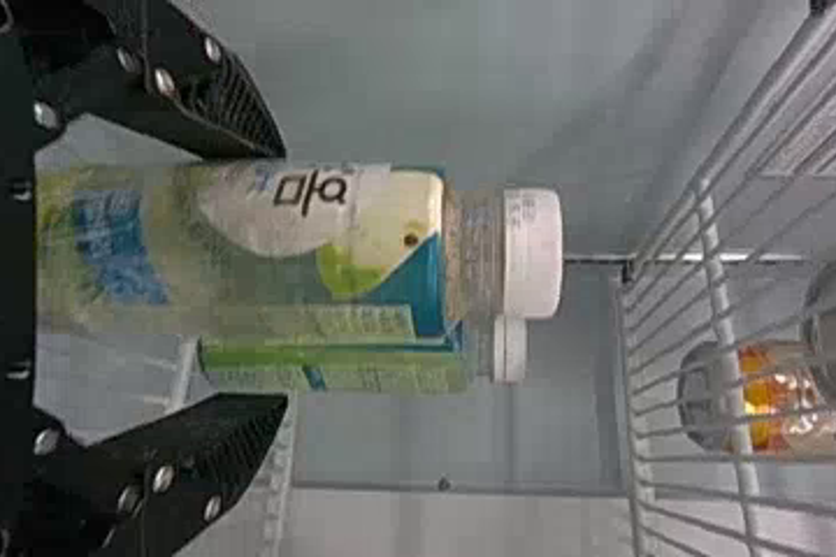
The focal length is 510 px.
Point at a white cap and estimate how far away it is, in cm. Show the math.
Location: (535, 221)
Edges: (532, 189), (532, 316)
Span in the image = 316 - 189 = 127 px
Real span ≈ 3.8 cm
Distance from the camera = focal length × real span / span in the image = 510 × 3.8 / 127 = 15.3 cm
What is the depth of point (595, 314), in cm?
45.5
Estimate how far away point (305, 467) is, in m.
0.42
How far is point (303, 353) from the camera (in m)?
0.26
